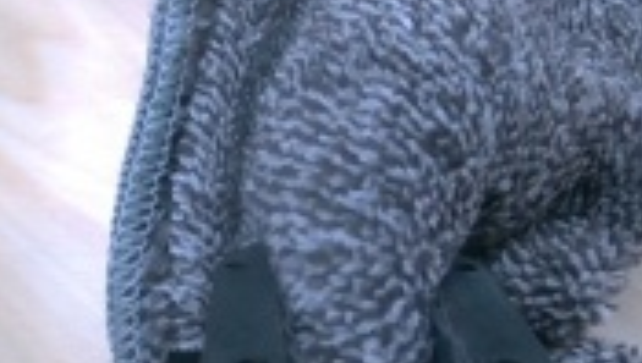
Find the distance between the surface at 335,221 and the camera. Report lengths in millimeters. It's roughly 89 mm from the lens.
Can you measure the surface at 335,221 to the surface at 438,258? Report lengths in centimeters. Straight line: 1.2 cm.
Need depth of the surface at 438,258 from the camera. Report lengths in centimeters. The surface at 438,258 sits about 9.1 cm away.
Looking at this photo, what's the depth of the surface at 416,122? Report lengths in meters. Somewhere near 0.094 m.
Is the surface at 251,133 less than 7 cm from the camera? Nope.
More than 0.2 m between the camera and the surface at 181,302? Nope.
